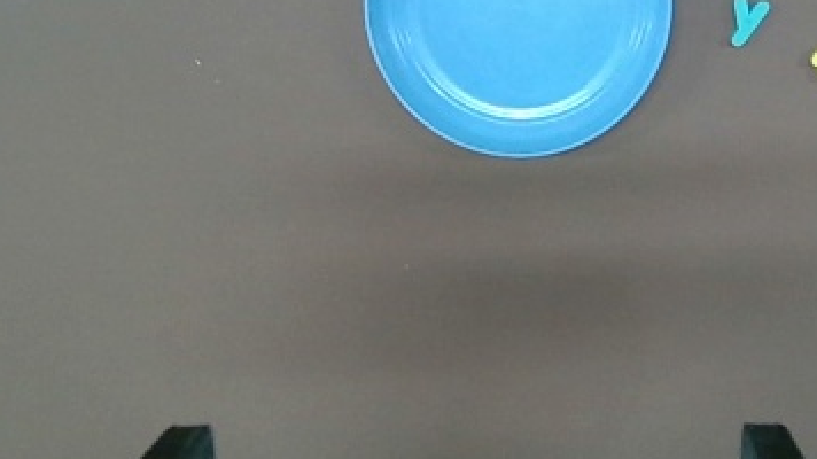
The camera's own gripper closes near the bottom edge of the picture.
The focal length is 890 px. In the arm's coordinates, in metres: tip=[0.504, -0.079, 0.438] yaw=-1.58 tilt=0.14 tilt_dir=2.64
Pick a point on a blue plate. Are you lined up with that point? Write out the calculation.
Blue plate: at (519, 3)
Where the gripper would land: (565, 64)
Error right in the image ≈ -0.029 m
Error up in the image ≈ 0.040 m
Image right, in the arm's axes = (cos(yaw), sin(yaw)) = (cos(-1.58), sin(-1.58)) = (-0.009, -1.000)
Image up, in the arm's axes = (-sin(yaw), cos(yaw)) = (1.000, -0.009)
Move = error right · image right + error up · image up = -0.029 · (-0.009, -1.000) + 0.040 · (1.000, -0.009) = (0.040, 0.029) m
Target = tip + move = (0.504, -0.079) + (0.040, 0.029) = (0.544, -0.050) m
Length of the move = √(0.040² + 0.029²) = 0.049 m
Lined up (within 0.02 m)? 0.049 ≥ 0.02, so no
